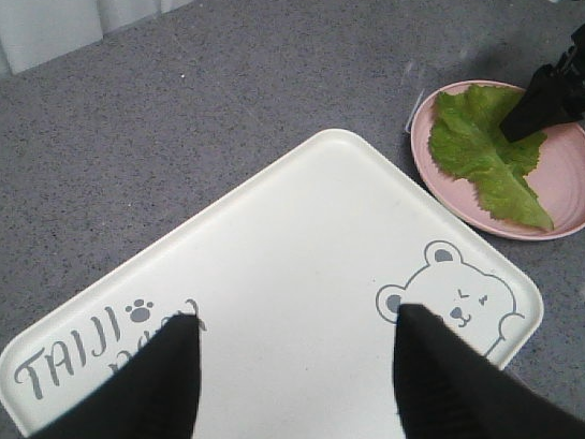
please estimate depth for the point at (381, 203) 49.8 centimetres
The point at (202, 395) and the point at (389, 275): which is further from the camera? the point at (389, 275)
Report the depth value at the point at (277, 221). 47.7 centimetres
